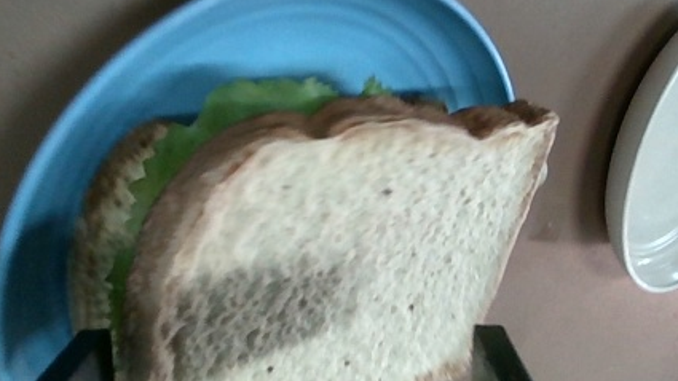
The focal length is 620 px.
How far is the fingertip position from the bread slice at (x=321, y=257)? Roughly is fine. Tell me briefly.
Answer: Looks like 2 cm.
